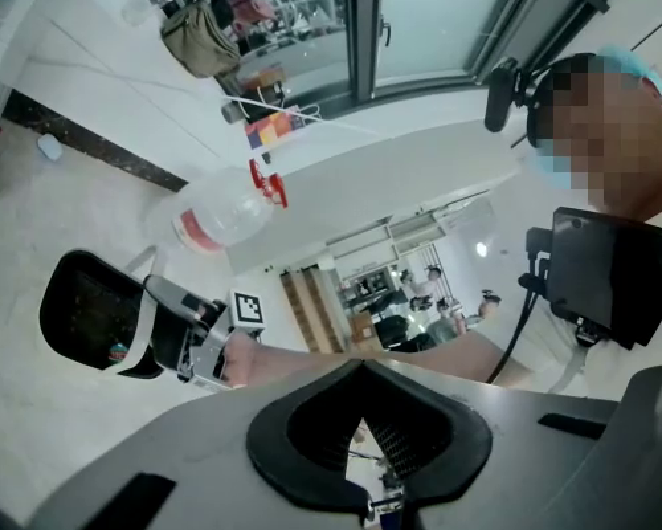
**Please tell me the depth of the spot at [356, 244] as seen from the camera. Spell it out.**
one hundred twenty-three centimetres

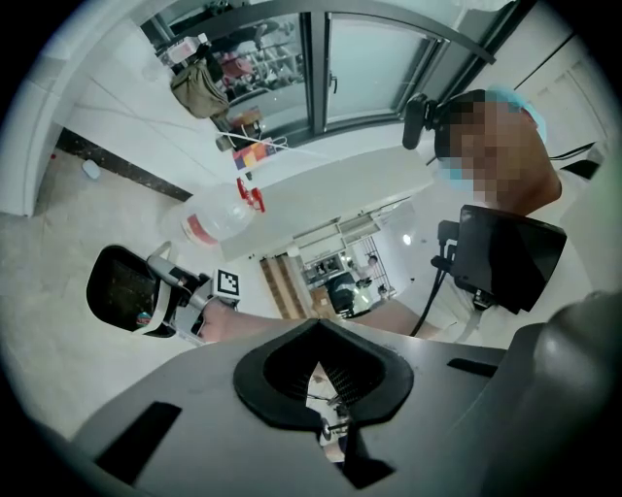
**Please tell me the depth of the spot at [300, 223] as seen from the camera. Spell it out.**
one hundred one centimetres

